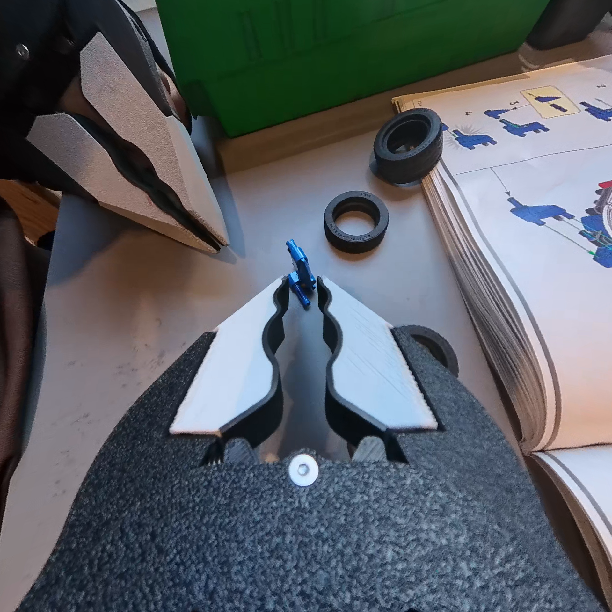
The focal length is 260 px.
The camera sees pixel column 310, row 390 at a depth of 15.1 cm.
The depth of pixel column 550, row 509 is 12.2 cm.
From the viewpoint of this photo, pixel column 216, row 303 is 17.6 cm away.
